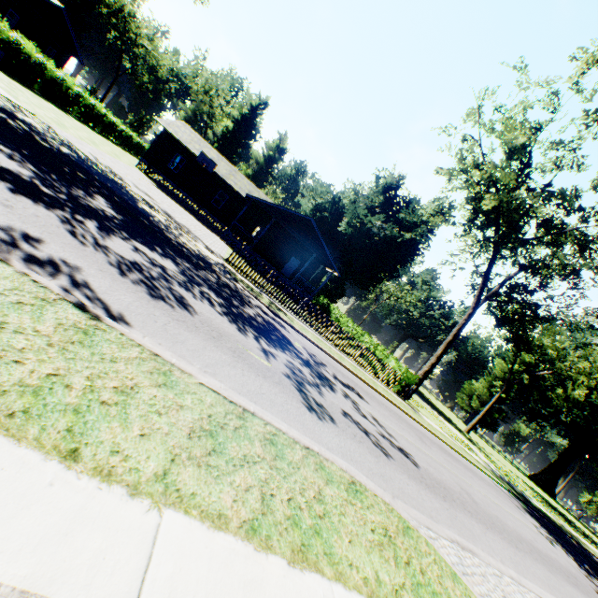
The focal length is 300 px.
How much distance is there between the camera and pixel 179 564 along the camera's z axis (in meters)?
2.01

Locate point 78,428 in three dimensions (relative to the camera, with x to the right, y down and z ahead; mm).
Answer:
(-1699, 999, 2309)

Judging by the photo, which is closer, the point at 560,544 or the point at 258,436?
the point at 258,436

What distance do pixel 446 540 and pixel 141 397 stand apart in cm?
619

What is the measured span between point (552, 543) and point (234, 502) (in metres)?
19.6

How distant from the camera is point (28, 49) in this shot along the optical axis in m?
20.0

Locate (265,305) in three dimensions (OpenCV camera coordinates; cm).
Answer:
(-148, 27, 1335)

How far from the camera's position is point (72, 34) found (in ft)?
92.2

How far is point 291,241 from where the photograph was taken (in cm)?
3250

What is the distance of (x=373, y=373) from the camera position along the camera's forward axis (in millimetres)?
19359

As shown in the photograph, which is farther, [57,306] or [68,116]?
[68,116]

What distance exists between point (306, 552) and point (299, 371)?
5.58m

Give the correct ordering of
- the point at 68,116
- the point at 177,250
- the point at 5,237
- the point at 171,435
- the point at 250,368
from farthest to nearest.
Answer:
the point at 68,116, the point at 177,250, the point at 250,368, the point at 5,237, the point at 171,435

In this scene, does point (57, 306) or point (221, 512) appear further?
point (57, 306)

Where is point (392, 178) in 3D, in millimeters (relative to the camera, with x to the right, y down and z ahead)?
(14653, -18735, 46656)

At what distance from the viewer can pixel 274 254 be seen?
32.5 m

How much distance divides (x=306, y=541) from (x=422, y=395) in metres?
46.8

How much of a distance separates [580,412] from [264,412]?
245ft

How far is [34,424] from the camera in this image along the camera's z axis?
2.10 meters

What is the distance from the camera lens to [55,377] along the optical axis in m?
2.55

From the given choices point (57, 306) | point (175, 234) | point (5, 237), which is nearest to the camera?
point (57, 306)

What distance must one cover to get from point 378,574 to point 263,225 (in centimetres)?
3057

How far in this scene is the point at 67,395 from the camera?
2480 millimetres
